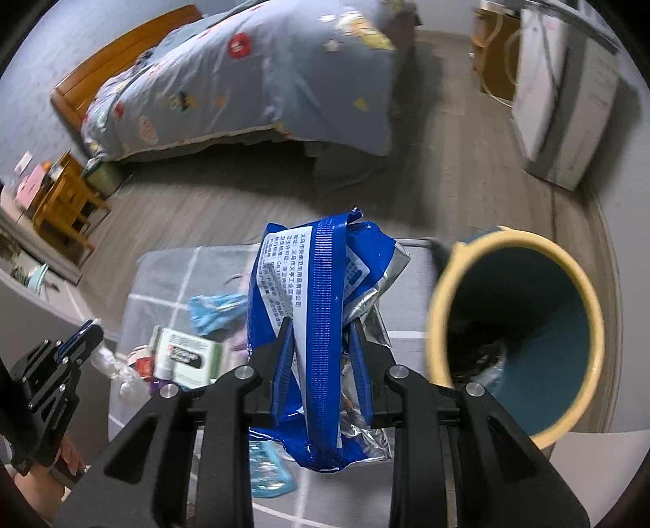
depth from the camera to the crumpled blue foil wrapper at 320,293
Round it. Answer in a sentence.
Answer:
The depth is 11 centimeters.
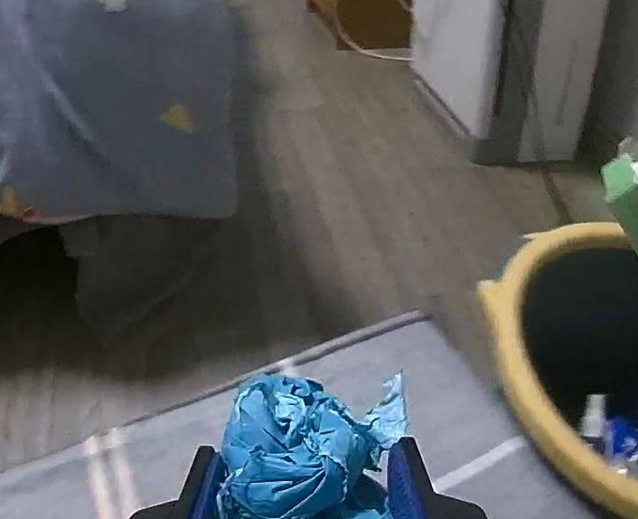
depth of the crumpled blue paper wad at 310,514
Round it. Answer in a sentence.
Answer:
The depth is 11 centimeters.
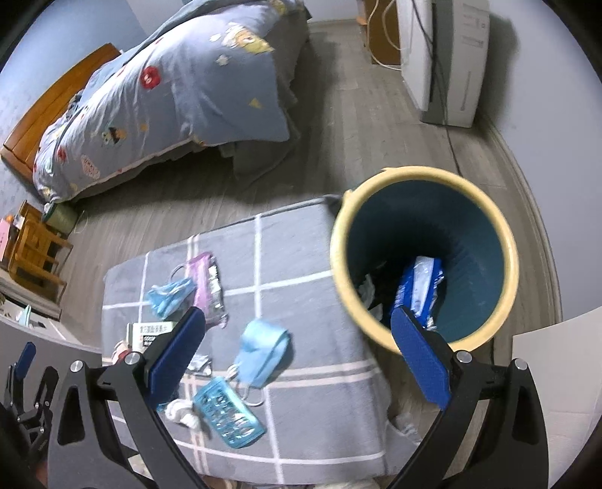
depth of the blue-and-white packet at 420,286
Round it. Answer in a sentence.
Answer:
The depth is 38 centimeters.
